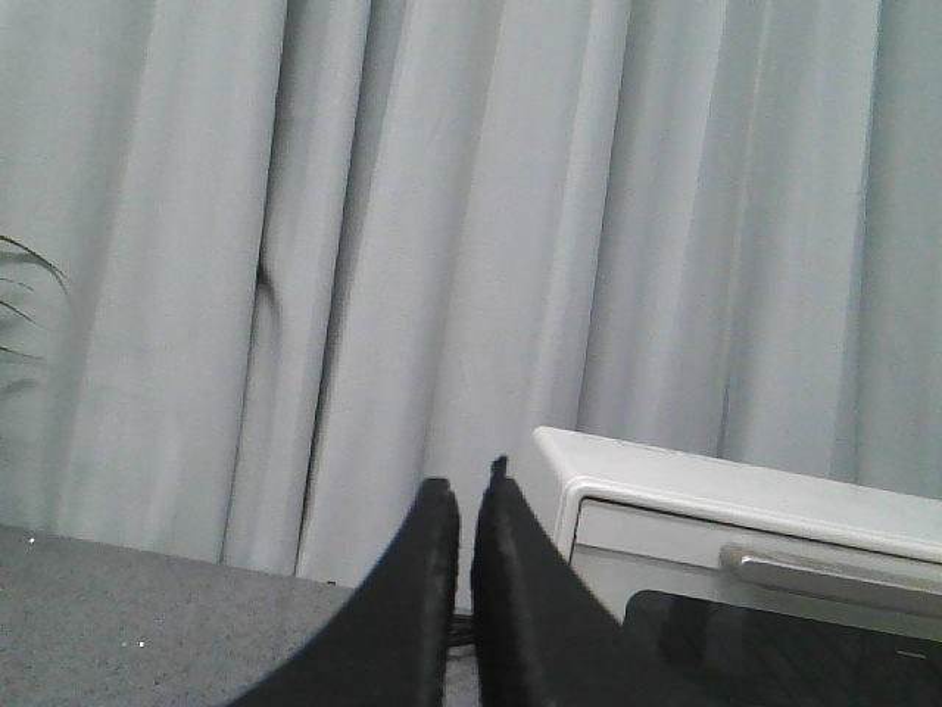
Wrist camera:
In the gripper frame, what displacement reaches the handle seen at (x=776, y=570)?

right by 150 mm, down by 163 mm and forward by 190 mm

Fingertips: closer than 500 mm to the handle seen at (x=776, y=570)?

yes

